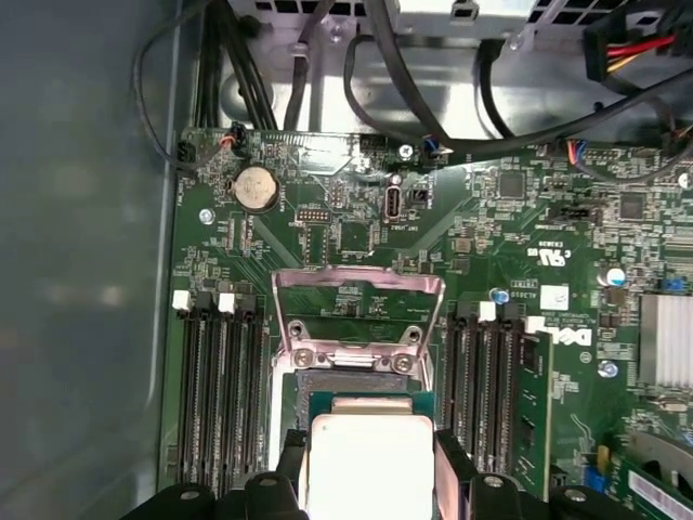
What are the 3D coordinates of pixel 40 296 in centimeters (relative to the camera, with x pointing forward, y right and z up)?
(12.3, -8.9, -0.9)

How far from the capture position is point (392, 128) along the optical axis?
22.0 cm

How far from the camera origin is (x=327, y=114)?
22.4cm

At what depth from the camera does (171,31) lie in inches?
7.55

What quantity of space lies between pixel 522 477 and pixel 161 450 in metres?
0.17

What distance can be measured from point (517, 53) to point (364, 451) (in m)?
0.21

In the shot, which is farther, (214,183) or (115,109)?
(214,183)

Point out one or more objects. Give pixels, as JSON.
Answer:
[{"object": "cpu cover", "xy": [357, 278]}]

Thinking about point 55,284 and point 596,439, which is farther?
point 596,439

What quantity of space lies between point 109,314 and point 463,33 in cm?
16.0

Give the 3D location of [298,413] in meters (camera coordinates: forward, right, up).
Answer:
(0.201, -0.023, -0.070)

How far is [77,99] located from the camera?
5.22 inches

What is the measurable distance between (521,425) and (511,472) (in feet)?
0.09

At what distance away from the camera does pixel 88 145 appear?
14.0 centimetres

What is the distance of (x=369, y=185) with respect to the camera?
0.21 m

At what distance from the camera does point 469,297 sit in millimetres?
204

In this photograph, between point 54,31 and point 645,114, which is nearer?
point 54,31

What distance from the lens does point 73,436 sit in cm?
14.3
